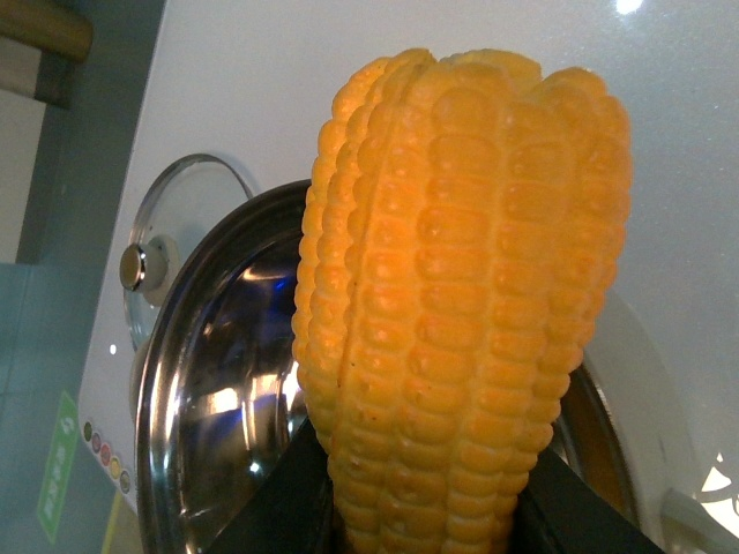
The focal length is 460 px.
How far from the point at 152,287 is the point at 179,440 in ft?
0.709

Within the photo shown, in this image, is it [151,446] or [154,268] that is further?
[154,268]

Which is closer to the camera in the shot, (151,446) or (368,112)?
(368,112)

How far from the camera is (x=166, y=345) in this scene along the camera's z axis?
0.810ft

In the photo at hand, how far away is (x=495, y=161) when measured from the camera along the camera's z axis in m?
0.060

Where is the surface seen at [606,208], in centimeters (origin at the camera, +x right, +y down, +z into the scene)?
(3.2, -1.0, 6.3)

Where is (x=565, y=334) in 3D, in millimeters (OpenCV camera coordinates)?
(27, 7, 64)

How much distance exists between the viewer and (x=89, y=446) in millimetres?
601

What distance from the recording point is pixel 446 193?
0.200 ft

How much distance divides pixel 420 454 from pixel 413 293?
2.2 cm

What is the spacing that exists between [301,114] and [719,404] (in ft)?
1.116

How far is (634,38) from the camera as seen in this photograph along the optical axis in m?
0.243

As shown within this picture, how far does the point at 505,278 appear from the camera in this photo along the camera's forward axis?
0.061 m

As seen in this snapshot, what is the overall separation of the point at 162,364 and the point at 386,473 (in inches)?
8.57

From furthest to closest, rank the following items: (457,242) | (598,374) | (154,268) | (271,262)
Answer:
1. (154,268)
2. (271,262)
3. (598,374)
4. (457,242)

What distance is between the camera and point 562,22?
0.265 meters

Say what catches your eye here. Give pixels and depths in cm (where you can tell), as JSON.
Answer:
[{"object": "corn", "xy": [462, 290], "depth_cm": 6.1}, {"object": "glass lid", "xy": [174, 208]}]

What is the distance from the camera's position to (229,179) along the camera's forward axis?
1.430 ft
